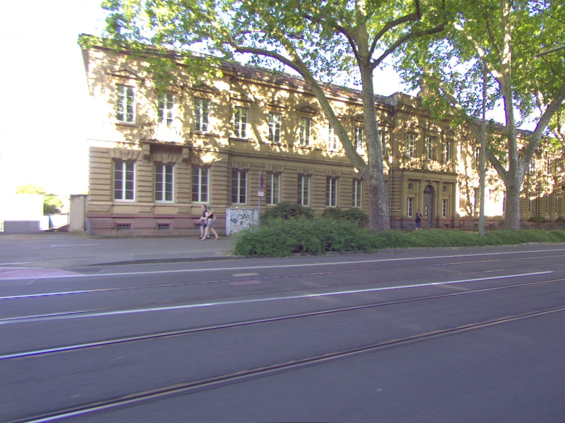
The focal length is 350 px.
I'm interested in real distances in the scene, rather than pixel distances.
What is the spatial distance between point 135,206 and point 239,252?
11.3 meters

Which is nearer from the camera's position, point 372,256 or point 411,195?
point 372,256

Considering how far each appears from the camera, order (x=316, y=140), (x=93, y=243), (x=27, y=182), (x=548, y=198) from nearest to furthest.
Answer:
(x=93, y=243)
(x=316, y=140)
(x=548, y=198)
(x=27, y=182)

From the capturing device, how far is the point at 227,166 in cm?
2333

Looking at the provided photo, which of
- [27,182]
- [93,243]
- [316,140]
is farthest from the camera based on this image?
[27,182]

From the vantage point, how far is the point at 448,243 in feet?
54.2

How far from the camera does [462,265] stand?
9.73 meters

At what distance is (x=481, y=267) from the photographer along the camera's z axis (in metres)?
9.49

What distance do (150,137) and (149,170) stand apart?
1.92 m

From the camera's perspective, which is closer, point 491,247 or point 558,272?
point 558,272

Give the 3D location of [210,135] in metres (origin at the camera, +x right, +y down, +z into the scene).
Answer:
(-4.58, -4.64, 22.54)

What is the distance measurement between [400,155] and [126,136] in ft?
68.7

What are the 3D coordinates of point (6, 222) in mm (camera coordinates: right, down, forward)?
(-13976, 547, 18618)

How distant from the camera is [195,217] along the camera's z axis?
73.1ft

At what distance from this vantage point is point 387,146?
29.5 metres

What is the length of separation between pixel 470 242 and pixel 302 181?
13.5 meters

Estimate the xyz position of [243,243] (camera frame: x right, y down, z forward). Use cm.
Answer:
(-132, 108, 1219)

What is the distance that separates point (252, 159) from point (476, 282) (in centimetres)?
1878

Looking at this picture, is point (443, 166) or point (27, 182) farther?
point (27, 182)

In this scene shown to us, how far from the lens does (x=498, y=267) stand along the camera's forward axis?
9.41 metres

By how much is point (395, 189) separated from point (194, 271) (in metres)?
24.0

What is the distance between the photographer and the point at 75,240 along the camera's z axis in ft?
50.7

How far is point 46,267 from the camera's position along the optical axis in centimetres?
922
